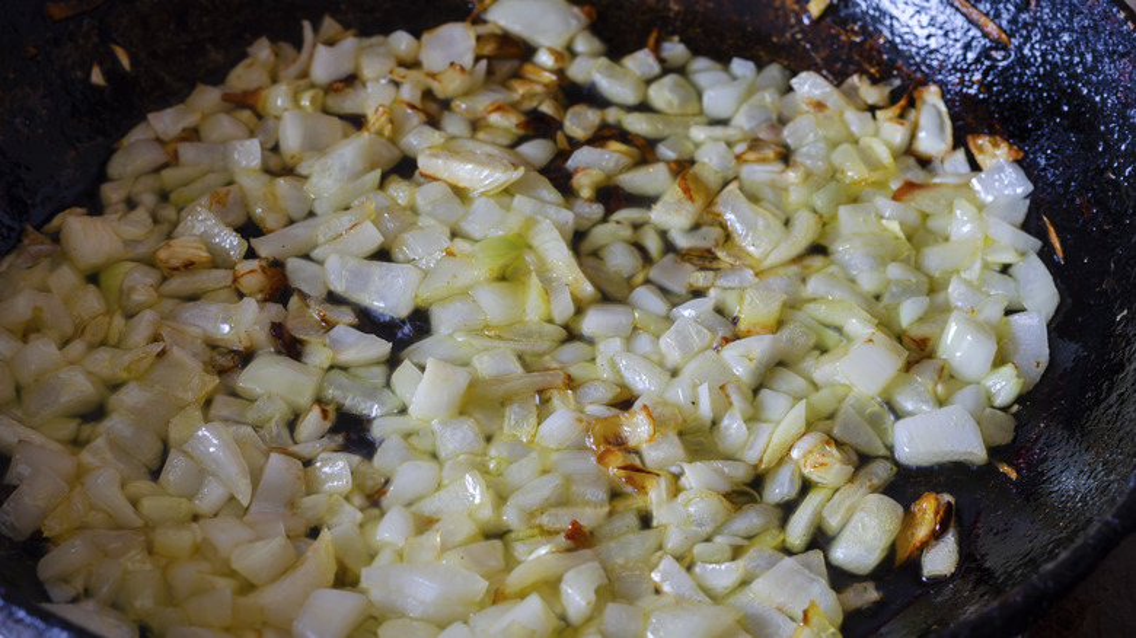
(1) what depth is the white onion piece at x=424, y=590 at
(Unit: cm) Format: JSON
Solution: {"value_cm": 28.2}
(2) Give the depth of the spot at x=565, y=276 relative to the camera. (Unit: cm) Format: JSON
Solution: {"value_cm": 33.6}
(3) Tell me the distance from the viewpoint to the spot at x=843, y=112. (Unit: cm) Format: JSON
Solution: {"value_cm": 37.6}
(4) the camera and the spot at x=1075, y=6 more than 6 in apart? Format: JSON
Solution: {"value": true}
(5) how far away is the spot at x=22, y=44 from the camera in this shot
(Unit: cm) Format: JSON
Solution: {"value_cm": 35.1}
